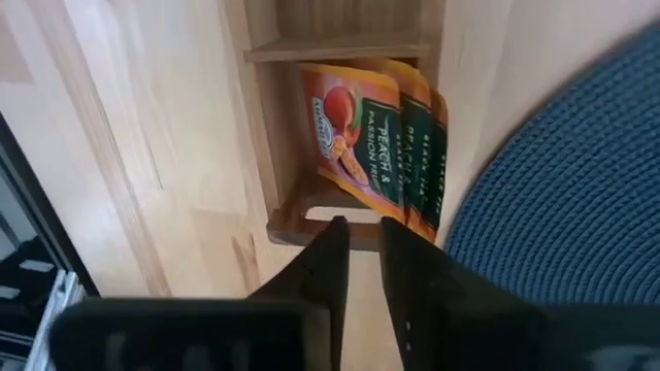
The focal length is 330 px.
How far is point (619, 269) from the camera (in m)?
0.19
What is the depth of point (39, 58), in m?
0.21
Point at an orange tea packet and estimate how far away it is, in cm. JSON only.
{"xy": [352, 96], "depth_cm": 13.5}
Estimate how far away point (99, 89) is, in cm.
21.0
